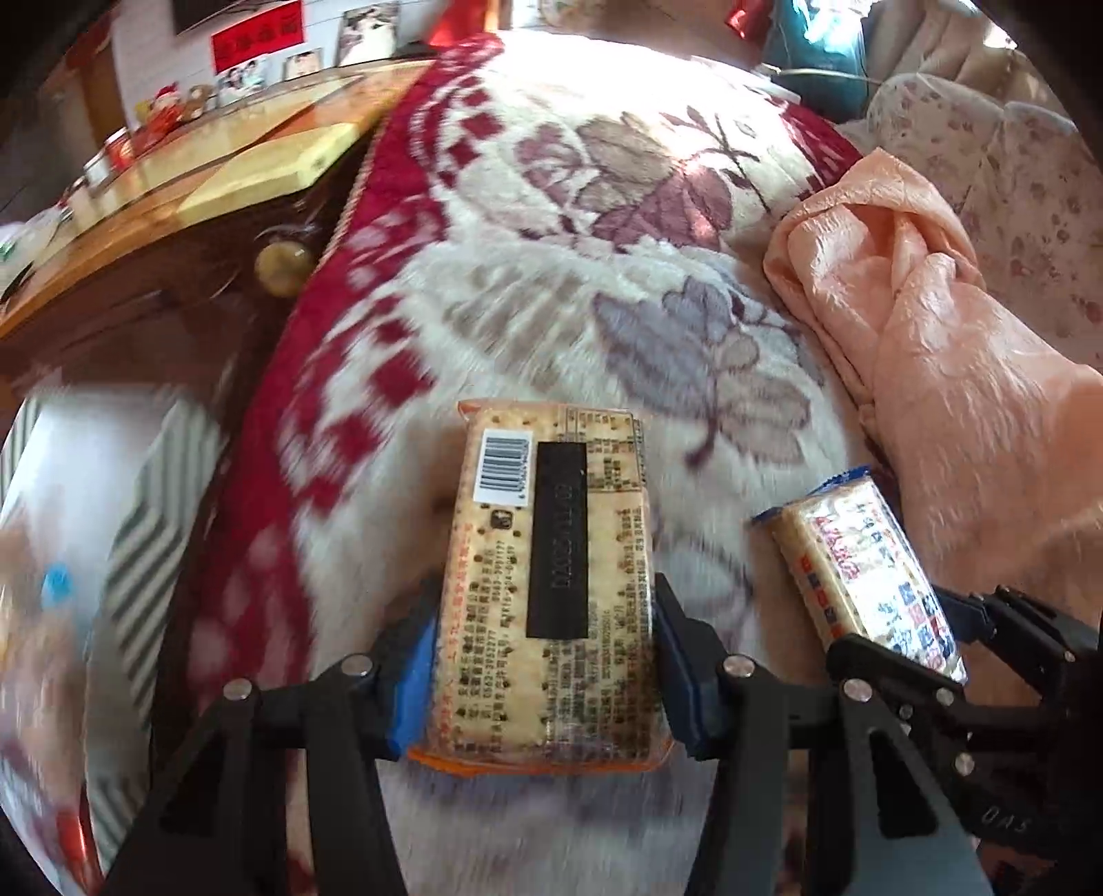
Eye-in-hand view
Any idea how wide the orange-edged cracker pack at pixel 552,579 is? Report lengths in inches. That'd be about 2.1 inches.
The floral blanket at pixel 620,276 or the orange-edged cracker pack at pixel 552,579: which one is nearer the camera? The orange-edged cracker pack.
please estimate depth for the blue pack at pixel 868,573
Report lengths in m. Roughly 0.124 meters from the viewpoint.
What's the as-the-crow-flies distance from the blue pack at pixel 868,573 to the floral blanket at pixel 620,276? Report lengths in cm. Approximately 19.5 centimeters.
